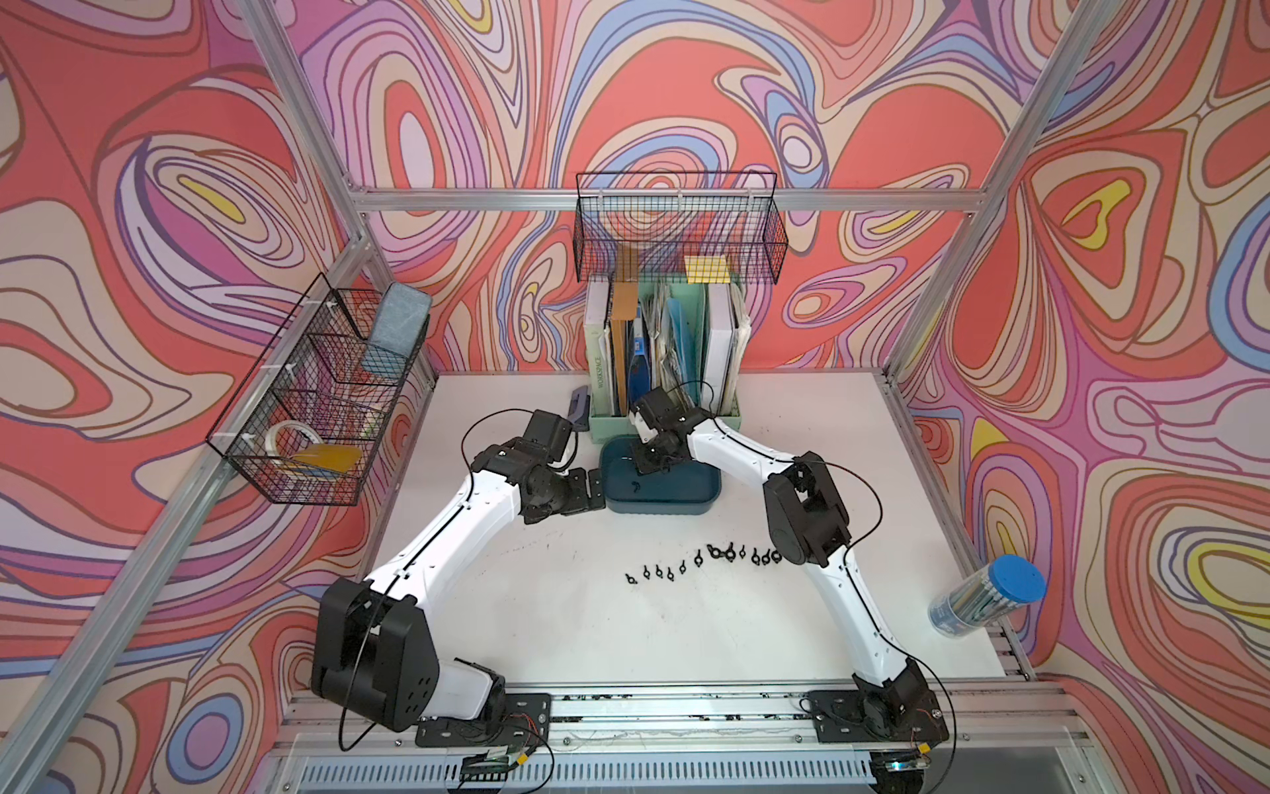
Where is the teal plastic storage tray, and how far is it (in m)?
(680, 485), 1.013 m
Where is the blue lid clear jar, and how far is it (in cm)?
(994, 590), 69.8 cm
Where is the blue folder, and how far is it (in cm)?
(639, 372), 97.8 cm
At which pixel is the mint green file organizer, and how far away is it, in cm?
(641, 337), 98.2 cm
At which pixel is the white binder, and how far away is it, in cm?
(717, 351), 97.1 cm
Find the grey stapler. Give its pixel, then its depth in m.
(579, 416), 1.078 m
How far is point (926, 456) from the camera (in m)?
1.12
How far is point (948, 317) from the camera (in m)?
1.06
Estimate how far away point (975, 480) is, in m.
0.97
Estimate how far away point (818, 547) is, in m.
0.63
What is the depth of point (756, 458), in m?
0.67
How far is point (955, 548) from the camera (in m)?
0.96
